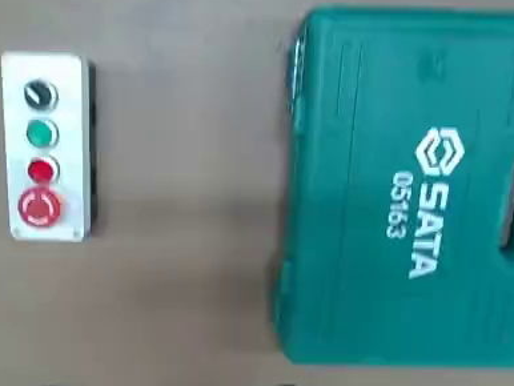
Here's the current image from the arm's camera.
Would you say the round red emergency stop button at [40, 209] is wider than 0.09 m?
no
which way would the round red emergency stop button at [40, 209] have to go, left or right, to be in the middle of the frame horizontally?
right
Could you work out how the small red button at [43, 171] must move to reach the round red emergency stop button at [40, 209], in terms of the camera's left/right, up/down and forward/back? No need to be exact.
left by 0.00 m / down by 0.03 m / forward by 0.00 m
